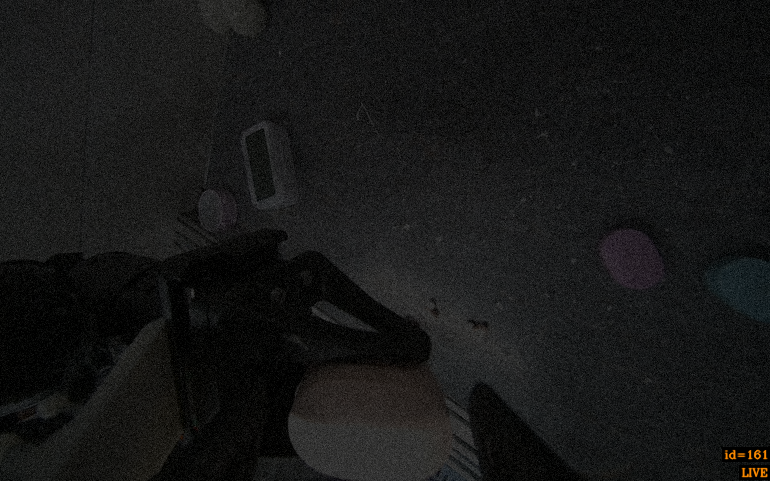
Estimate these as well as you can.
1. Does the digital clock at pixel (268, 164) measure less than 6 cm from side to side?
No
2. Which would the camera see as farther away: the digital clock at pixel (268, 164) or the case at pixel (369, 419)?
The digital clock
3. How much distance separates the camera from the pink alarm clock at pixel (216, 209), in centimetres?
56.4 cm
